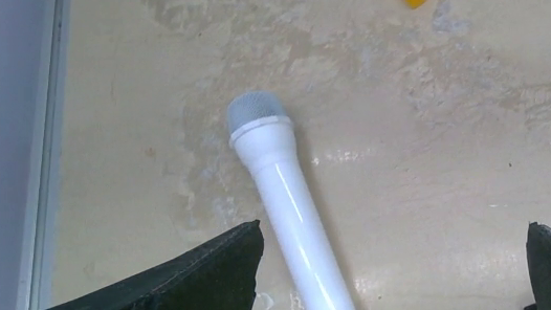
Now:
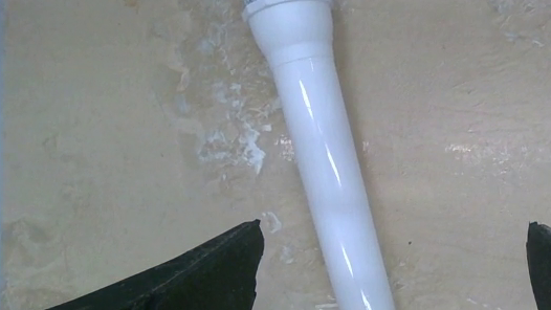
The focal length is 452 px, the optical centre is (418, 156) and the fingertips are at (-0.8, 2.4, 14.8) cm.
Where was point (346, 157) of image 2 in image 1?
[314, 229]
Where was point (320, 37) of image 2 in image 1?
[285, 146]
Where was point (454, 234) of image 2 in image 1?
[414, 283]
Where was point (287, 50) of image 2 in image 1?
[262, 160]
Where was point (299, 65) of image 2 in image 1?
[270, 168]
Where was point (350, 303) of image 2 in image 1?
out of view
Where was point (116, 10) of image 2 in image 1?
[140, 161]
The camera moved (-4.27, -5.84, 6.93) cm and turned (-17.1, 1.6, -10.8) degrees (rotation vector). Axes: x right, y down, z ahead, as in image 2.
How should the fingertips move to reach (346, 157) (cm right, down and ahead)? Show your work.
Match in image 1: (314, 229)
Lens distortion: small
Without the rotation = (314, 229) rotated by (17.1, -1.6, 10.8) degrees = (301, 72)
Shift in y = 72 - 157 = -85 px
Pixels from centre = 72 - 156 = -84 px
Depth = (focal length * move down - pixels from centre * move ahead) / shift = (452 * (-5.84) - (-84) * 6.93) / (-85) = (-2639.68 - (-582.12)) / (-85) = -2057.56 / (-85) = 24.2 cm
Right of the camera = (x - centre x) * depth / focal length = (346 - 418) * 24.2 / 452 = -3.9 cm
Down from the camera = (y - centre y) * depth / focal length = (157 - 156) * 24.2 / 452 = 0.1 cm
From the fingertips = (right, down, depth) - fingertips = (-3.9, 0.1, 24.2) - (-0.8, 2.4, 14.8) = (-3.1, -2.3, 9.4) cm
Would the fingertips close on that exact spot? no
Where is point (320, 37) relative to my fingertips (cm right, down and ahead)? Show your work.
Match in image 1: (285, 146)
Lens distortion: small
Without the rotation = (285, 146) rotated by (17.1, -1.6, 10.8) degrees = (280, -23)
Shift in y = -23 - 37 = -60 px
Pixels from centre = -23 - 156 = -179 px
Depth = (focal length * move down - pixels from centre * move ahead) / shift = (452 * (-5.84) - (-179) * 6.93) / (-60) = (-2639.68 - (-1240.47)) / (-60) = -1399.21 / (-60) = 23.3 cm
Right of the camera = (x - centre x) * depth / focal length = (320 - 418) * 23.3 / 452 = -5.1 cm
Down from the camera = (y - centre y) * depth / focal length = (37 - 156) * 23.3 / 452 = -6.1 cm
From the fingertips = (right, down, depth) - fingertips = (-5.1, -6.1, 23.3) - (-0.8, 2.4, 14.8) = (-4.3, -8.5, 8.5) cm
Would the fingertips close on that exact spot? no
